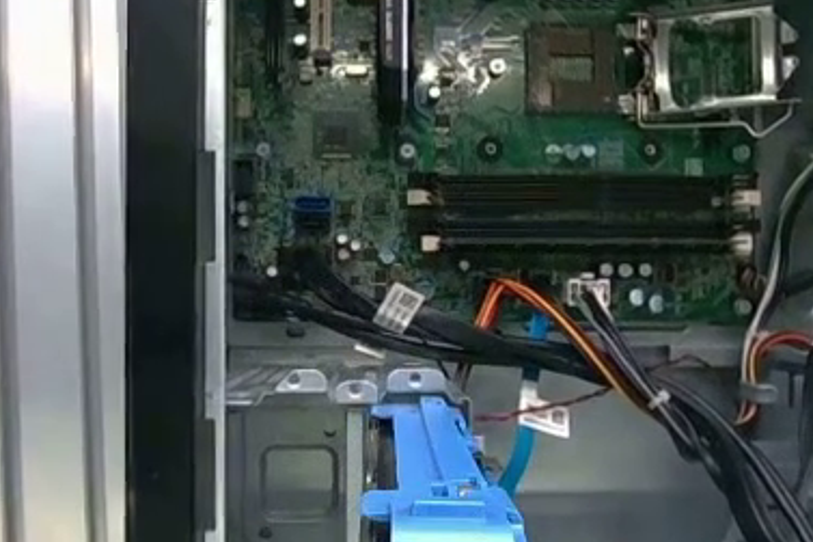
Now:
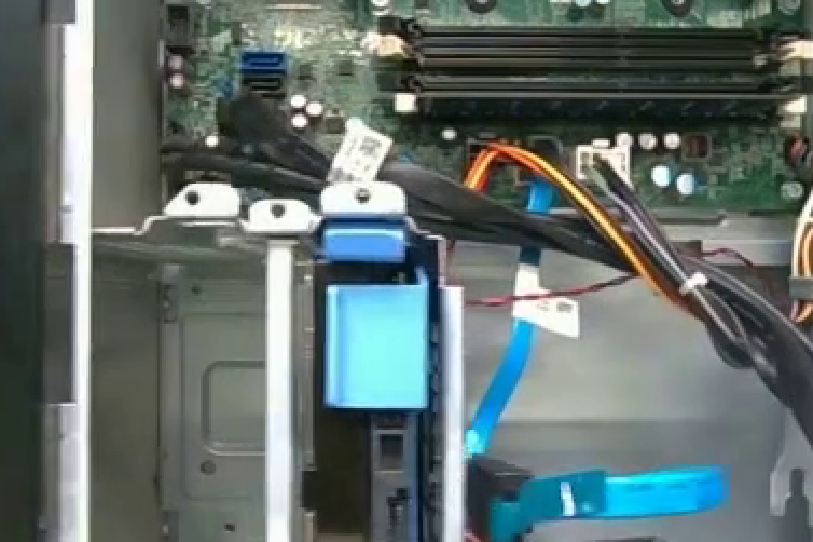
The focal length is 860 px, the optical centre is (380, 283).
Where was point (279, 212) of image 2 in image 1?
[355, 390]
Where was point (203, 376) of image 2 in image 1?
[261, 457]
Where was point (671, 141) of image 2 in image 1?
[645, 270]
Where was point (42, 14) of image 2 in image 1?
[193, 260]
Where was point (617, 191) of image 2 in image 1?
[600, 322]
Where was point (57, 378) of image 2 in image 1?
[204, 515]
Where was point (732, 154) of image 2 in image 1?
[694, 277]
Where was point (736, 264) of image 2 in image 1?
[697, 366]
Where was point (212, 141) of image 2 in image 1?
[273, 272]
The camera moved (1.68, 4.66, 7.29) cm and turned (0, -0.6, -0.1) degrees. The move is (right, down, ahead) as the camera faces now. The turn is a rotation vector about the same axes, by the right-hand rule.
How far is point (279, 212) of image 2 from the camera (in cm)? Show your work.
Same point in image 1: (355, 390)
Lens distortion: small
Corrected for the turn = (355, 390) rotated by (0, 0.6, 0.1) degrees = (364, 390)
Disparity in y = 390 - 212 = 178 px
Pixels from centre = 390 - 283 = 107 px
Depth = (focal length · move down - pixels from centre · move ahead) / disparity = (860 · 4.66 - 107 · 7.29) / 178 = (4007.6 - 780.03) / 178 = 3227.57 / 178 = 18.1 cm
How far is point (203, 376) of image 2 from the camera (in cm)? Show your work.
Same point in image 1: (261, 457)
Lens distortion: small
Corrected for the turn = (261, 457) rotated by (0, 0.6, 0.1) degrees = (270, 457)
Disparity in y = 457 - 376 = 81 px
Pixels from centre = 457 - 283 = 174 px
Depth = (focal length · move down - pixels from centre · move ahead) / disparity = (860 · 4.66 - 174 · 7.29) / 81 = (4007.6 - 1268.46) / 81 = 2739.14 / 81 = 33.8 cm
